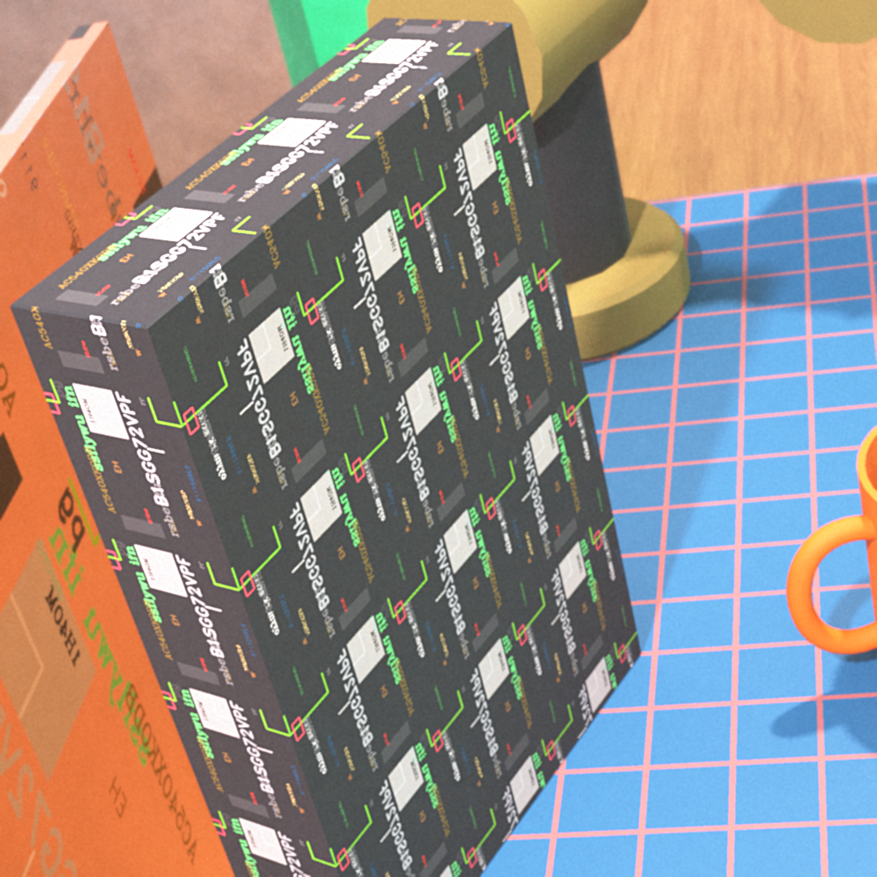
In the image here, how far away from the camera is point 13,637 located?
0.962 metres

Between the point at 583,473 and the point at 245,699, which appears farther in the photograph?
the point at 583,473

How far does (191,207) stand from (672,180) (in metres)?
1.983

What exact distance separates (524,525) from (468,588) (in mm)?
41

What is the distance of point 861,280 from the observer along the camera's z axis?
103.5 cm

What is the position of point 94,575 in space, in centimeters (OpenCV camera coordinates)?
(-19.3, 7.7, 106.3)

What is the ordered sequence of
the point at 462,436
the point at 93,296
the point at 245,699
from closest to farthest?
1. the point at 93,296
2. the point at 245,699
3. the point at 462,436

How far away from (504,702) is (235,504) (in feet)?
0.637

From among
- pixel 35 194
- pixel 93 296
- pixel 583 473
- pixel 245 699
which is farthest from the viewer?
pixel 35 194

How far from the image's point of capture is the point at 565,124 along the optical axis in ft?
3.220

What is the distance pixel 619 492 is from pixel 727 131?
1.766 m

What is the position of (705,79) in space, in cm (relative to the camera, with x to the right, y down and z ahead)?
(38.9, -52.3, 275.5)

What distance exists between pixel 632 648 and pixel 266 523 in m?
0.269

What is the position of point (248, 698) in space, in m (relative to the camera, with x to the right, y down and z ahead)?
(-0.062, 0.085, 0.618)

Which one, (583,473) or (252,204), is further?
(583,473)

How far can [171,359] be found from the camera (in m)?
0.542

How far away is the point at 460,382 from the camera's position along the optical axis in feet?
2.195

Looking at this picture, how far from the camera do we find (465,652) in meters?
0.699

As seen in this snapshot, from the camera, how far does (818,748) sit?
0.752m

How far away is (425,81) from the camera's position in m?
0.633

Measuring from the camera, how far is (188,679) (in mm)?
632

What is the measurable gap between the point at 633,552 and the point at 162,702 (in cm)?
38.1
